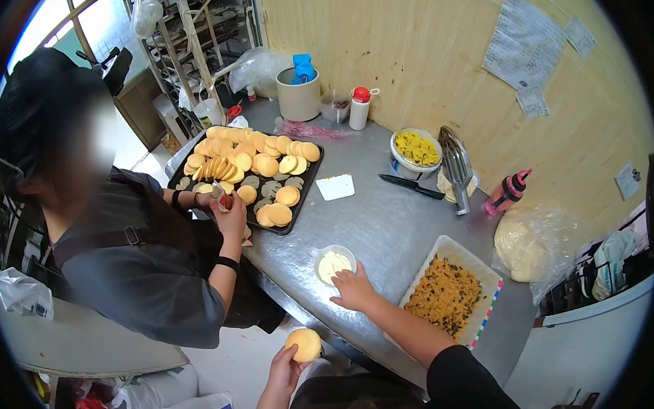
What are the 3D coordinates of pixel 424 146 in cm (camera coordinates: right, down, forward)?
(37.3, -22.2, 78.4)

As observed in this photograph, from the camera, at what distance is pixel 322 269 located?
2.076 ft

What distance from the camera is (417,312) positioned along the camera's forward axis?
1.890 feet

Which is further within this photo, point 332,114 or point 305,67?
point 332,114

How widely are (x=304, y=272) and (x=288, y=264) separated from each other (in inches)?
2.18

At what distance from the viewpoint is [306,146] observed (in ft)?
2.77

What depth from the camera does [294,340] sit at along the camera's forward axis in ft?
1.39

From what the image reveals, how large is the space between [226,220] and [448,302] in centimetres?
68.4

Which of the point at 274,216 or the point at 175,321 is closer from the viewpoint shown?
the point at 175,321

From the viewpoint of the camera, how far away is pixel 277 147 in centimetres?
84.4

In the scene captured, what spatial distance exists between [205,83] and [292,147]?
22.10 inches

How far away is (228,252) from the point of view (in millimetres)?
504

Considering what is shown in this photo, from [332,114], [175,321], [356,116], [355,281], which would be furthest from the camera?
[332,114]

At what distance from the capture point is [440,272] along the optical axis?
642mm

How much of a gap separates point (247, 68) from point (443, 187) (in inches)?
38.99

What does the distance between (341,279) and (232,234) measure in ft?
0.98

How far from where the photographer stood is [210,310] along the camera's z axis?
0.38m

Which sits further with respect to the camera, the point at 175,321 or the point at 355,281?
the point at 355,281

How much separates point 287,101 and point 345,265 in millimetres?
701

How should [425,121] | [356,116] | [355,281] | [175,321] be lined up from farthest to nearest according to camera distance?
[356,116] → [425,121] → [355,281] → [175,321]

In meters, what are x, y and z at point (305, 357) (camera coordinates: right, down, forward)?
(-0.044, 0.325, 0.398)

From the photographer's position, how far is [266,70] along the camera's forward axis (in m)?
0.85

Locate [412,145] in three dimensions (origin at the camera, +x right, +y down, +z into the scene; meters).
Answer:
(0.318, -0.218, 0.780)
